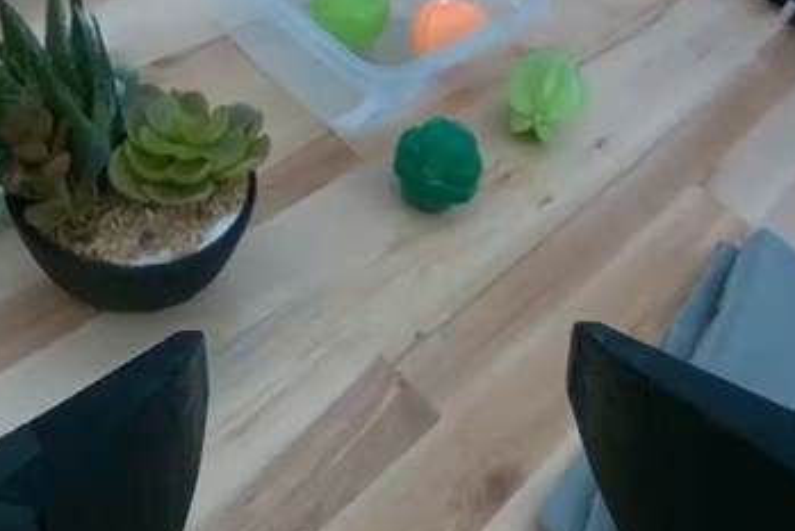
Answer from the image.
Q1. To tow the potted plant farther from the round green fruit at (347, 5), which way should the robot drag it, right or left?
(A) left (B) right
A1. A

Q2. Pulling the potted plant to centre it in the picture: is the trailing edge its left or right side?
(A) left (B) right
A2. A

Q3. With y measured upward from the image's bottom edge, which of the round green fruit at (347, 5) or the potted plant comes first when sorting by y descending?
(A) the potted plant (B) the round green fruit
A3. B

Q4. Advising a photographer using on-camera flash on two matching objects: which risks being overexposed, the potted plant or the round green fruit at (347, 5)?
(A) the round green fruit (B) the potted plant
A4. B

